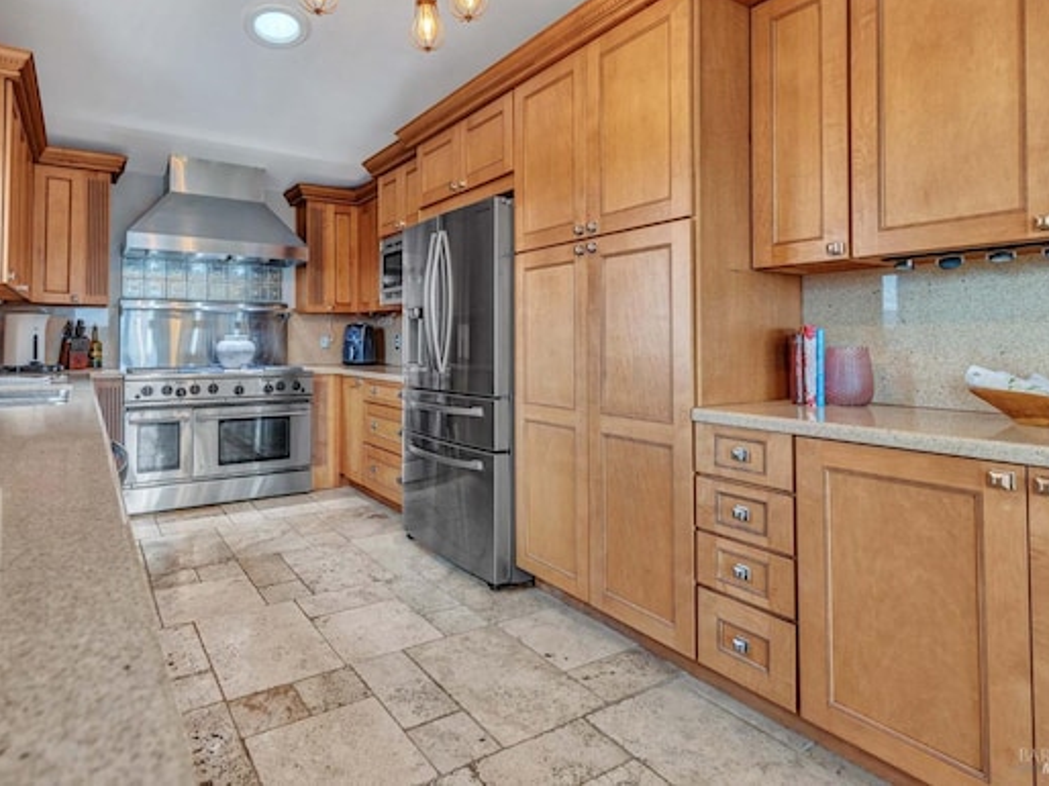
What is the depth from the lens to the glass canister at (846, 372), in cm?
204.5
